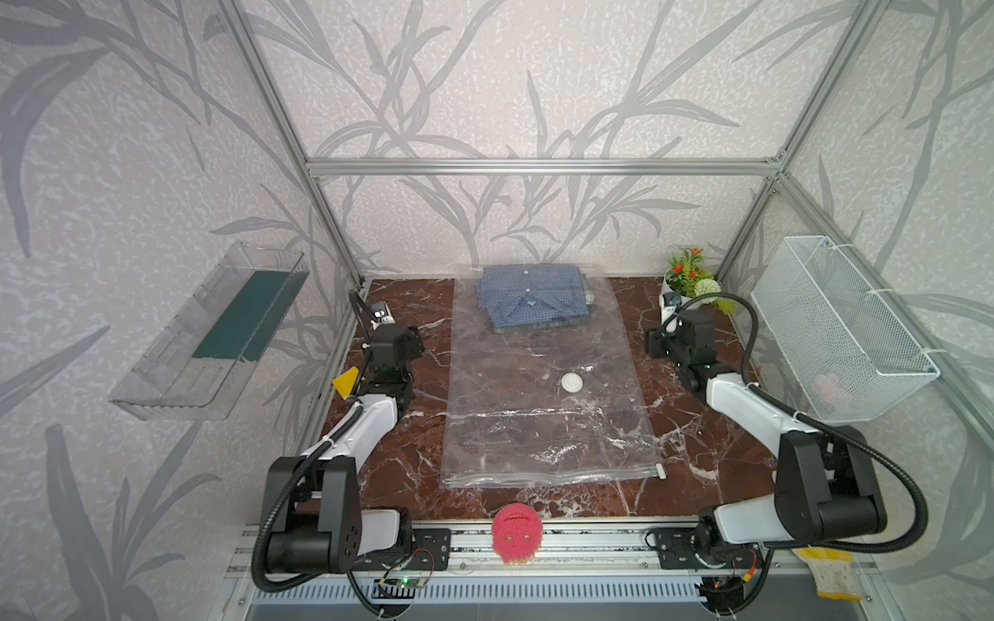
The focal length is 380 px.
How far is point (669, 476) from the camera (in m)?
0.834
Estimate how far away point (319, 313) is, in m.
1.069
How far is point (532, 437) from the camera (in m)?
0.897
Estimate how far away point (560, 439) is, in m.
0.885
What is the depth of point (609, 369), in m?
1.005
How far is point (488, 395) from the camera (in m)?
0.973
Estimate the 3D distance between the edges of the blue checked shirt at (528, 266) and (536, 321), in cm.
19.9
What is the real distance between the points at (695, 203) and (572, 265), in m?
0.389
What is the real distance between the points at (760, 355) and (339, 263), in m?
1.273
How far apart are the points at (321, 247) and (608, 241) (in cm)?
83.8
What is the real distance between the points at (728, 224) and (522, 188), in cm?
61.8
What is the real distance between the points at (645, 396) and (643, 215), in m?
0.517
